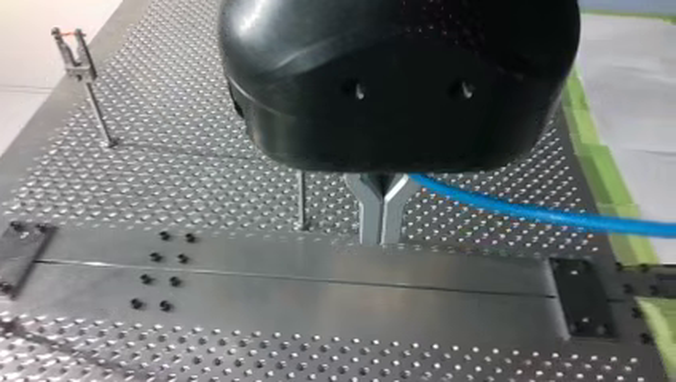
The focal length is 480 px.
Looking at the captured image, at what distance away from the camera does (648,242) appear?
0.592 metres

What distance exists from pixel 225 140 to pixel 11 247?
28.4 centimetres

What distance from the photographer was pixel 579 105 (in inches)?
30.70

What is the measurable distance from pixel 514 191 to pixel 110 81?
0.630 meters

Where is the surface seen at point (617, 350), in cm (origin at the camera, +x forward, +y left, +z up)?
(49.4, -28.0, -15.2)

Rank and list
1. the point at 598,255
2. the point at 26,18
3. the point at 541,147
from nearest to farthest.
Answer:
1. the point at 598,255
2. the point at 541,147
3. the point at 26,18

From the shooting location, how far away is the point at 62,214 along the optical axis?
0.583m

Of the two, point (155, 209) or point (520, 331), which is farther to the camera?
point (155, 209)

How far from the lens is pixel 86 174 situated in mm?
630

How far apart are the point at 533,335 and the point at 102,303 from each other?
0.446m

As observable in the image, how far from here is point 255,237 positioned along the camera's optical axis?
22.46 inches

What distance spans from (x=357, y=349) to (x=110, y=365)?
0.772 feet

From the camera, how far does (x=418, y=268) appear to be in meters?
0.551

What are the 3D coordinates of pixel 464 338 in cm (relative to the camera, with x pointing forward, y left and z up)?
(49.5, -12.5, -14.0)

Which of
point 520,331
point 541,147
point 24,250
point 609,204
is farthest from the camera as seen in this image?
point 541,147

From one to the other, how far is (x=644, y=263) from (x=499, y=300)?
18.8 centimetres

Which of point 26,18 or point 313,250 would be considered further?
point 26,18

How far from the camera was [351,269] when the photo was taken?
0.546 metres

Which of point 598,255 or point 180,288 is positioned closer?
point 180,288

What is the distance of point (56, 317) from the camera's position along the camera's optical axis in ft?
1.610

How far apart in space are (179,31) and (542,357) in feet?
2.582

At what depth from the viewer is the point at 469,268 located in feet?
1.821

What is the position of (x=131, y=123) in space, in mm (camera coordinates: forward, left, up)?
(704, 304, 113)
